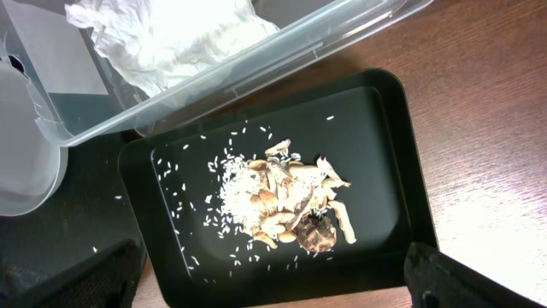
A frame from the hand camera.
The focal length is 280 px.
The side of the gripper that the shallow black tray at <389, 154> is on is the right.
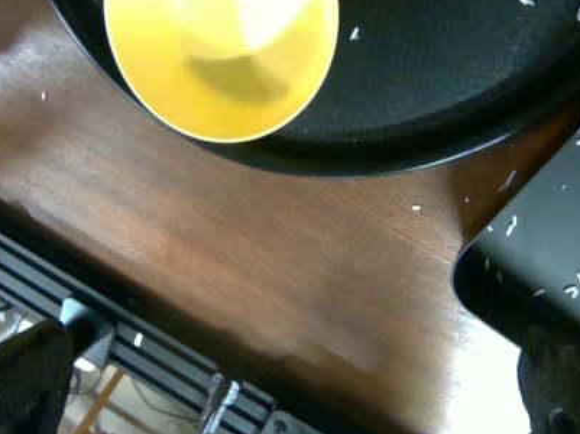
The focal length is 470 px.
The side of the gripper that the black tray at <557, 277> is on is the right.
